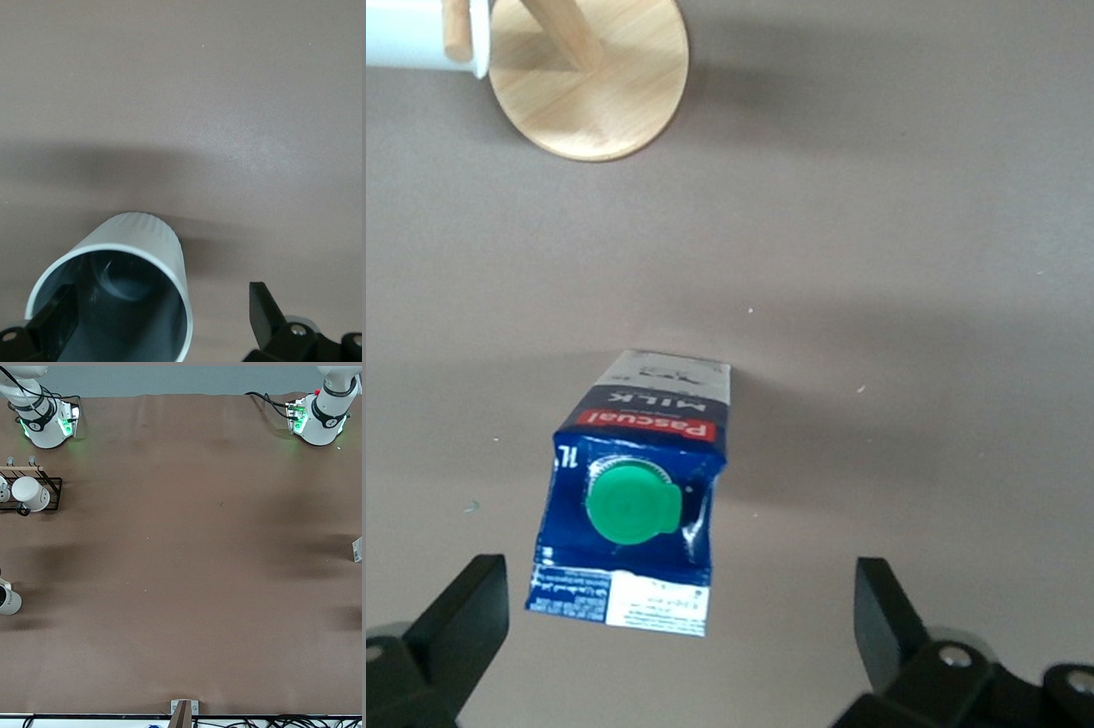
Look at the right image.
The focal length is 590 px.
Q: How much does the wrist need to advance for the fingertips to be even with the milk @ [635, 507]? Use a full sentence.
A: Moving straight along its axis, the tool tip reaches the level of the milk @ [635, 507] after 6.0cm.
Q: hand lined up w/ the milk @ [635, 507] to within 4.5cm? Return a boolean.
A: True
